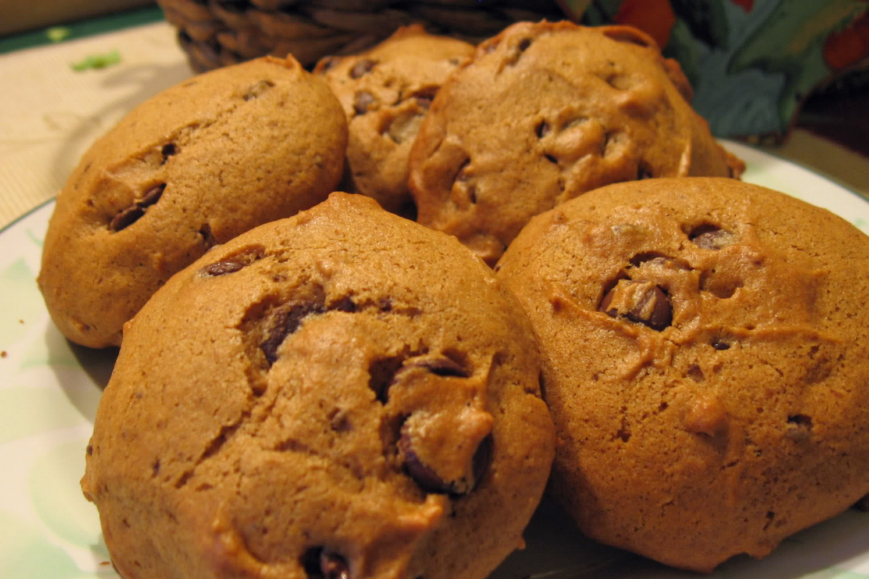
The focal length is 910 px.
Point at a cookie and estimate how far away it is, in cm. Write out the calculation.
Position in the image: (552, 128)
Opposite edges: (409, 174), (688, 86)
Size in pixels = √((688 − 409)² + (174 − 86)²) = 293 px
Actual size ≈ 6.0 cm
Depth = focal length × actual size ÷ size in pixels = 910 × 6.0 ÷ 293 = 18.6 cm
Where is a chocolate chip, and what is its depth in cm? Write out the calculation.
Position in the image: (433, 476)
Opposite edges: (403, 465), (487, 469)
Size in pixels = √((487 − 403)² + (469 − 465)²) = 84 px
Actual size ≈ 1.2 cm
Depth = focal length × actual size ÷ size in pixels = 910 × 1.2 ÷ 84 = 13.0 cm
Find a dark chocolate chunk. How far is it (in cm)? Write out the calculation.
Position in the image: (640, 306)
Opposite edges: (603, 297), (672, 313)
Size in pixels = √((672 − 603)² + (313 − 297)²) = 71 px
Actual size ≈ 1.2 cm
Depth = focal length × actual size ÷ size in pixels = 910 × 1.2 ÷ 71 = 15.4 cm
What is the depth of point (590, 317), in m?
0.15
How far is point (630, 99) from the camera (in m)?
0.18
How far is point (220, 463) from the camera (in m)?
0.13
